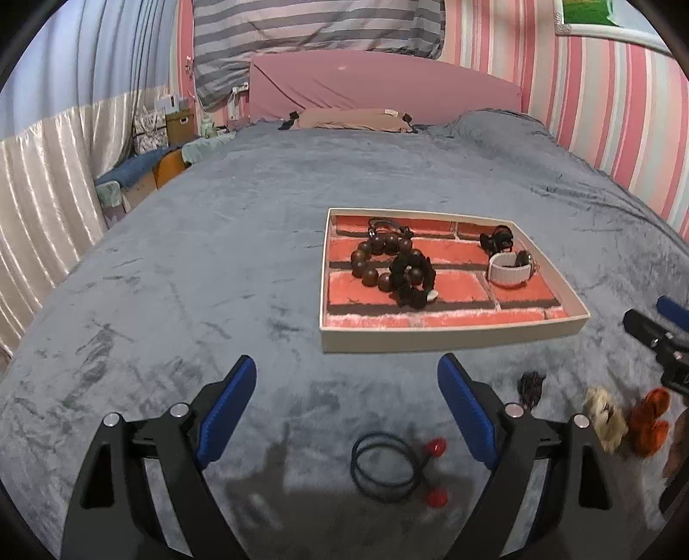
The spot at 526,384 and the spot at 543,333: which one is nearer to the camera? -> Pretty sure it's the spot at 526,384.
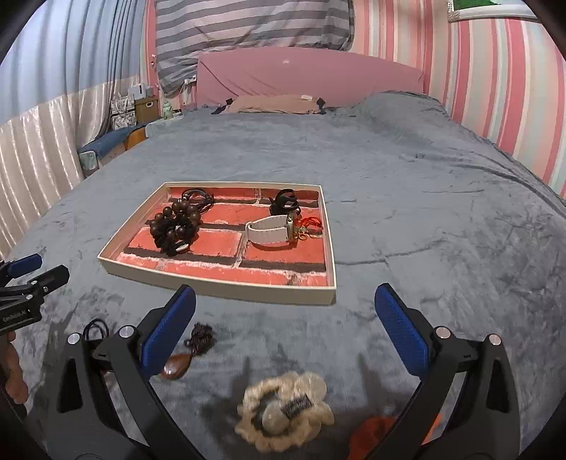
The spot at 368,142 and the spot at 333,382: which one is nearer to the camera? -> Pretty sure it's the spot at 333,382.
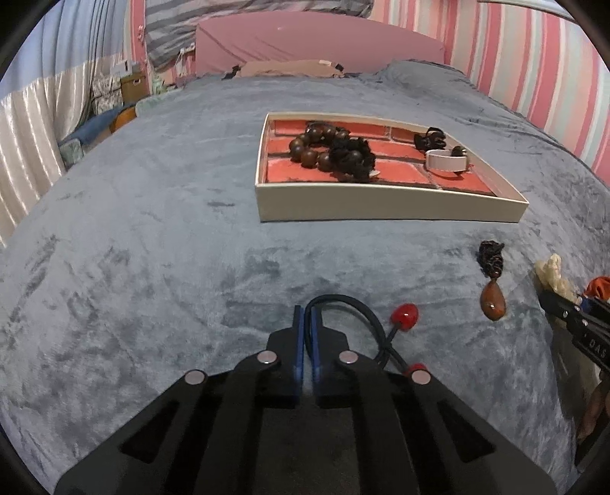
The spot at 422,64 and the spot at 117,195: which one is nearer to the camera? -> Pretty sure it's the spot at 117,195.
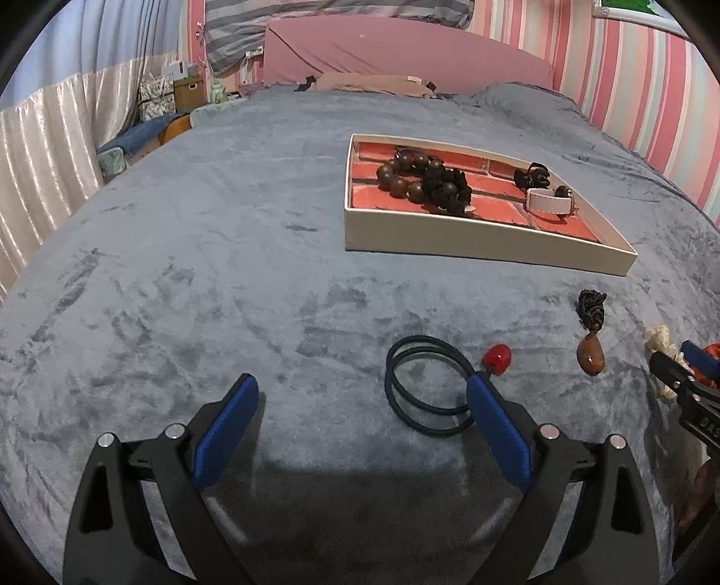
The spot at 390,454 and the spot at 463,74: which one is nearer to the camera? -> Pretty sure it's the spot at 390,454.
